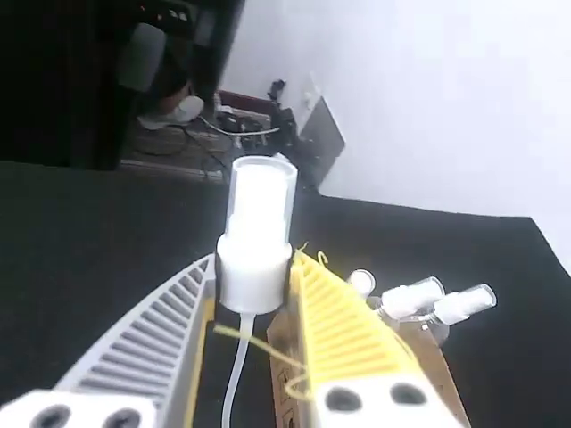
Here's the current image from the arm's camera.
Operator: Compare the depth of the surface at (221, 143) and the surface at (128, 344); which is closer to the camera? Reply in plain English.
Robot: In this photo, of the surface at (221, 143) and the surface at (128, 344), the one closer to the camera is the surface at (128, 344).
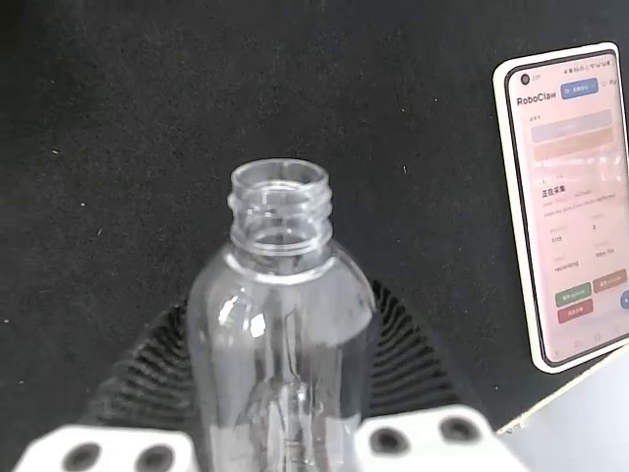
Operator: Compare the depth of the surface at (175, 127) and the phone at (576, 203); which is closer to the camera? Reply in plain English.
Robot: In this photo, of the surface at (175, 127) and the phone at (576, 203), the one closer to the camera is the surface at (175, 127).
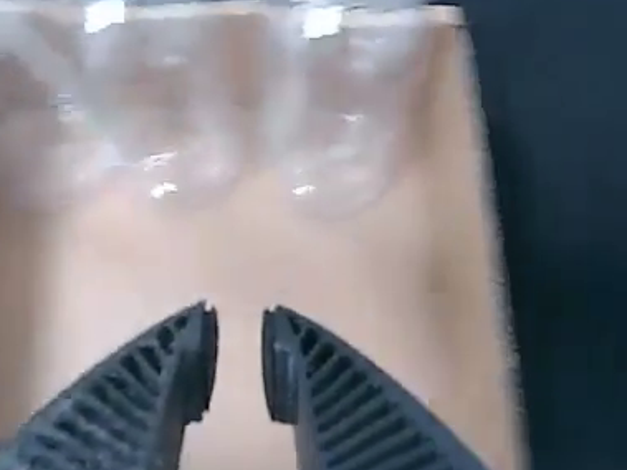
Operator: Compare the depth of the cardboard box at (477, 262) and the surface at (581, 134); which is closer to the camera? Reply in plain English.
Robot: In this photo, of the cardboard box at (477, 262) and the surface at (581, 134), the one closer to the camera is the cardboard box at (477, 262).
